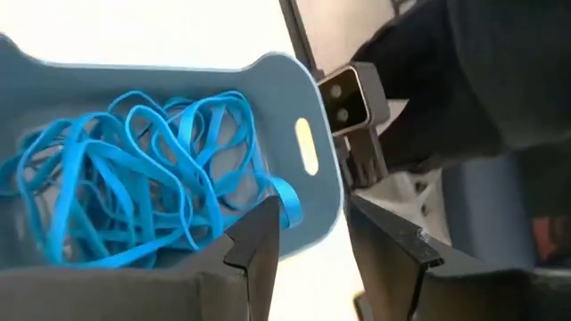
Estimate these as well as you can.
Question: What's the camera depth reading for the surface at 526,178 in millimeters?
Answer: 1057

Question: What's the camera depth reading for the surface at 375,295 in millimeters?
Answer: 84

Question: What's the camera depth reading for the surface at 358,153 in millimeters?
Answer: 223

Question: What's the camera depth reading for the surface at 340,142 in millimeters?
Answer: 226

